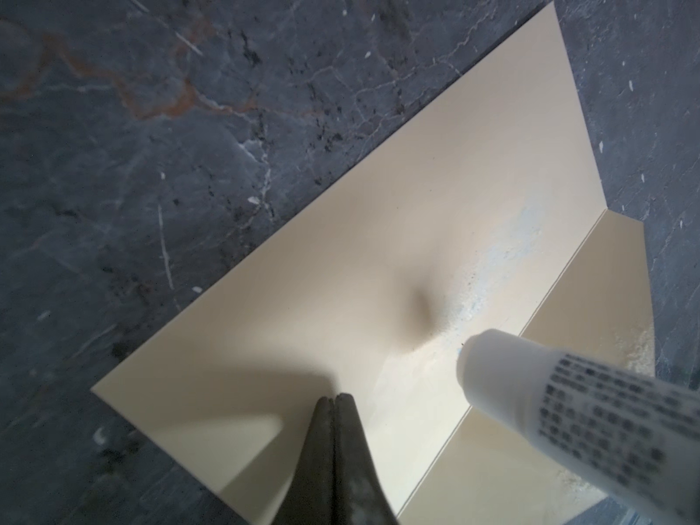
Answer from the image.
Along the camera's viewing axis, the pale bluish glue trace at (502, 254) is 13.5 centimetres out.
In this image, the depth of pixel (550, 135) is roughly 14.7 centimetres.
The distance from the camera to pixel (233, 333) is 8.2 centimetres.
In this image, the depth of pixel (542, 356) is roughly 7.7 centimetres.
From the viewpoint of this photo, pixel (250, 277) is 8.3 centimetres away.
Seen from the camera, pixel (285, 427) lies at a depth of 9.3 centimetres.
Relative to the camera, pixel (462, 281) sits at a depth of 12.4 centimetres.
